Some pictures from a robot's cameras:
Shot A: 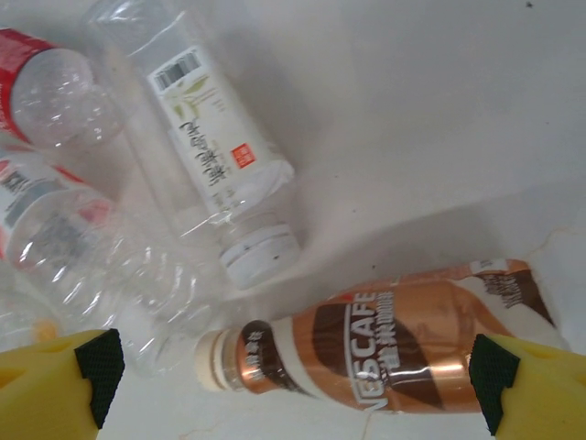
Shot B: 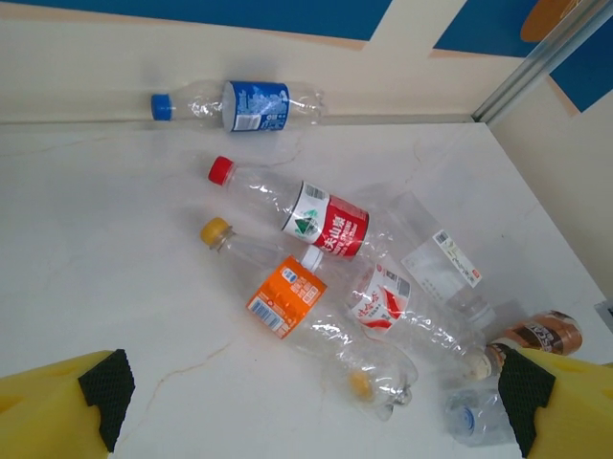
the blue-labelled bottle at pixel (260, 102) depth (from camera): 19 inches
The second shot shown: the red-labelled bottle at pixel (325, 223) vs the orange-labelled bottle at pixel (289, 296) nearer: the orange-labelled bottle
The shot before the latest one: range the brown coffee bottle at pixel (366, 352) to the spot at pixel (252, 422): 4 inches
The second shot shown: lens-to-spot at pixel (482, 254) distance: 23 inches
